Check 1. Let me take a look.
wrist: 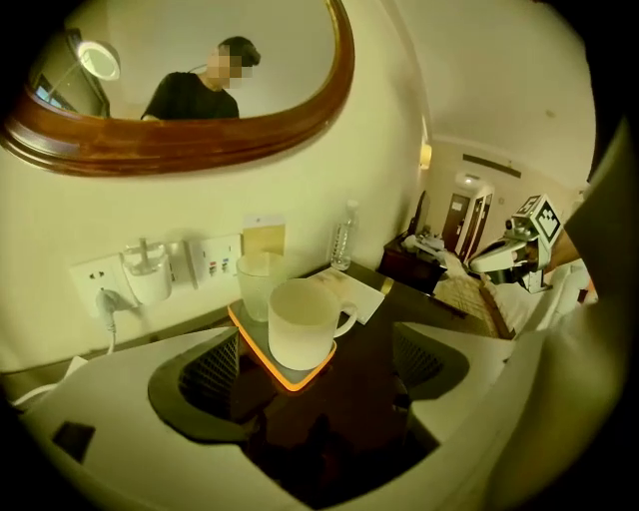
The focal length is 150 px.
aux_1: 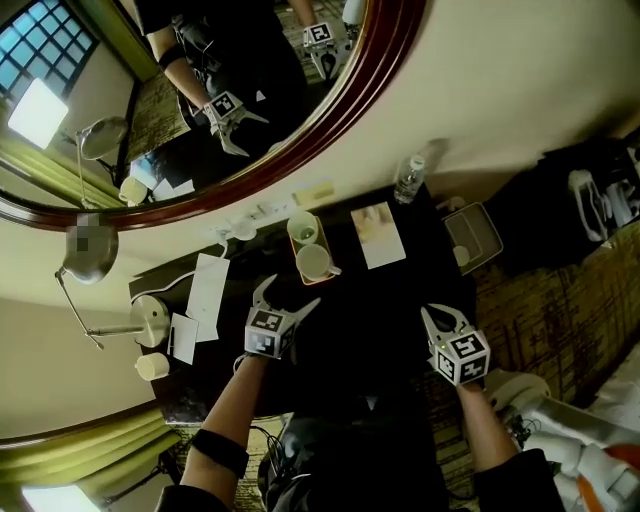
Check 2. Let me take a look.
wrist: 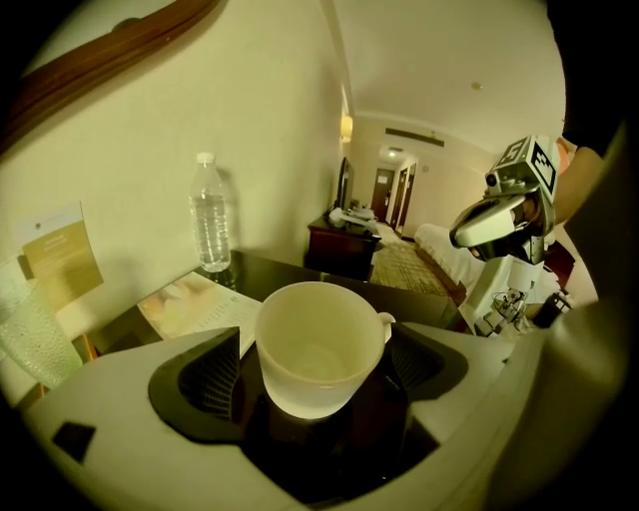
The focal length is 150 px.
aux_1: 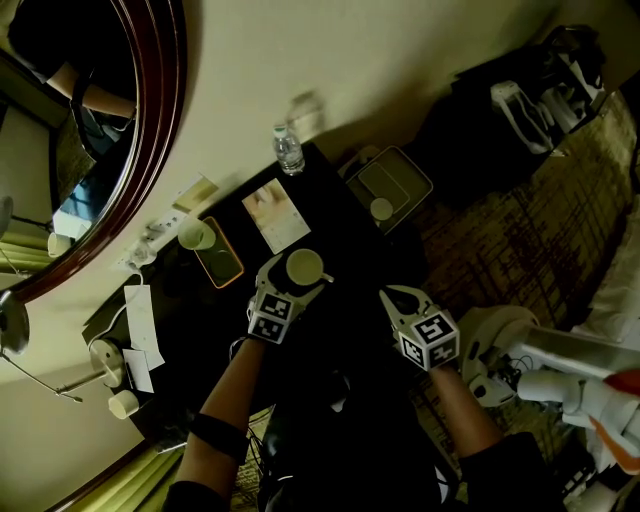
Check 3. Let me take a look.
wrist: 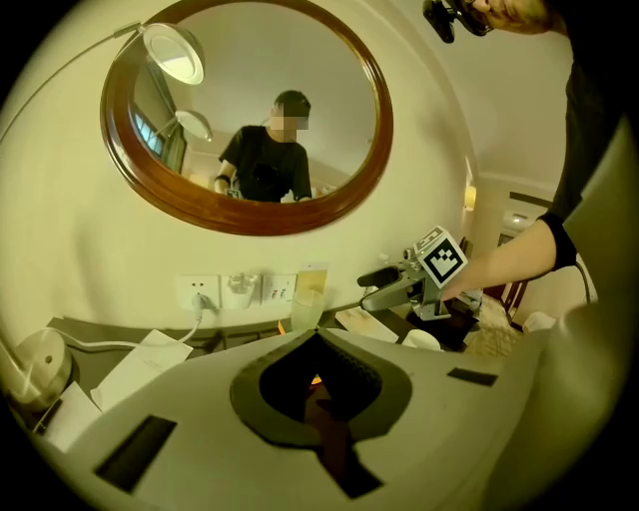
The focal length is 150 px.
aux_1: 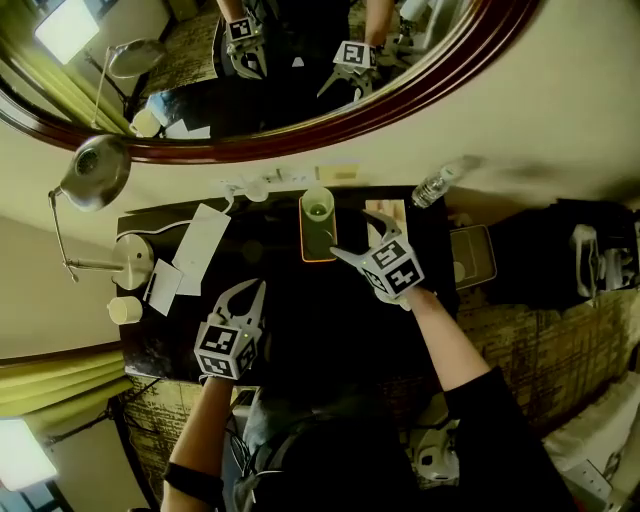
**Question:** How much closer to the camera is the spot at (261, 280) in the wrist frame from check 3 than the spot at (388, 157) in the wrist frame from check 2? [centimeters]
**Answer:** 293.2

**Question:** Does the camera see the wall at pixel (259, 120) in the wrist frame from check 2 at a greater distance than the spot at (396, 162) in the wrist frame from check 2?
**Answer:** nope

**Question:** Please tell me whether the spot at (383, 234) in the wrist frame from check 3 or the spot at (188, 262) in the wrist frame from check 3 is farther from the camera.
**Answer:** spot at (383, 234) in the wrist frame from check 3

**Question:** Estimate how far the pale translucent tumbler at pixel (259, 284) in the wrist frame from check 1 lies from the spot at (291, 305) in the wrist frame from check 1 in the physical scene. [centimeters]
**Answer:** 6.9

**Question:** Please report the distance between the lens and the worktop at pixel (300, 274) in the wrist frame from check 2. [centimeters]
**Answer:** 31.0

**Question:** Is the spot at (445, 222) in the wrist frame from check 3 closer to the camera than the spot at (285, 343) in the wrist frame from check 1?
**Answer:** nope

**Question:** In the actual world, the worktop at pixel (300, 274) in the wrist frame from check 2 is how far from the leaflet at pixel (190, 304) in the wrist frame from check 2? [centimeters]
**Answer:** 20.3

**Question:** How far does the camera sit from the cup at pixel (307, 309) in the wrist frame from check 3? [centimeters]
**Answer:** 31.8

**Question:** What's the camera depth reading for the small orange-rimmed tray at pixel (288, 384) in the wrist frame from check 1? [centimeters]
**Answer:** 14.7

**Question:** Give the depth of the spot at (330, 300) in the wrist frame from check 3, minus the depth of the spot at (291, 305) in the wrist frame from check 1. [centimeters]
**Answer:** 35.6

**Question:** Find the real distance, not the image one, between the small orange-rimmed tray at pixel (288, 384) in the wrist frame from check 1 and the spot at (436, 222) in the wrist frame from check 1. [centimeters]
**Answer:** 421.6

